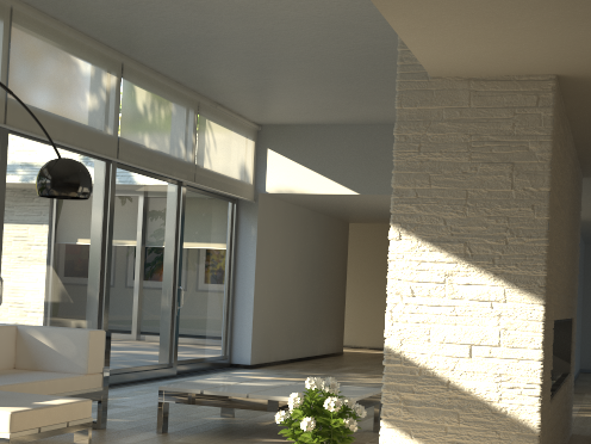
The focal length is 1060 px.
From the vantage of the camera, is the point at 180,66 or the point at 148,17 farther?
the point at 180,66

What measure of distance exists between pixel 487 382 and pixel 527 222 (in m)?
0.72

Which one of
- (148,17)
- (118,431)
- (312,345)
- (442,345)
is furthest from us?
(312,345)

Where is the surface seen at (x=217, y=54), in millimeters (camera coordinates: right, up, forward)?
(-700, 1491, 9467)

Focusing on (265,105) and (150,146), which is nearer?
(150,146)

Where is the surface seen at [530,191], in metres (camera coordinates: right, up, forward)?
(1.02, 0.13, 4.70)

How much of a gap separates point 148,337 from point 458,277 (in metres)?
6.37

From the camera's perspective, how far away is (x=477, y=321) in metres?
4.71

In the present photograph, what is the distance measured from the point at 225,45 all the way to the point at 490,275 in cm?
497

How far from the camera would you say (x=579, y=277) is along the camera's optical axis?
48.6 ft

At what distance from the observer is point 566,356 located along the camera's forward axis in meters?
7.70

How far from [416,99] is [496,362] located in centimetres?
123

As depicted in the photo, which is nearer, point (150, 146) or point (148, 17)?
point (148, 17)

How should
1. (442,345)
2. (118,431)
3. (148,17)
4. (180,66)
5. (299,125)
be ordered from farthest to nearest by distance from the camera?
(299,125) → (180,66) → (148,17) → (118,431) → (442,345)

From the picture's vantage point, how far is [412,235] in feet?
15.8

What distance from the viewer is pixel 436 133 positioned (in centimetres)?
483

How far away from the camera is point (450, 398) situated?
4726mm

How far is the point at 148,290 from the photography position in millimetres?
10631

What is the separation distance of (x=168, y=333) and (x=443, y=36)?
754cm

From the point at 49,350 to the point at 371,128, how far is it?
22.9 ft

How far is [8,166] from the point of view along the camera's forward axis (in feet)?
26.0

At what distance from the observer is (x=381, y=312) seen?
65.8ft

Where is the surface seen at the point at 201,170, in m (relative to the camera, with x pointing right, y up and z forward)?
(-1.02, 0.56, 11.53)
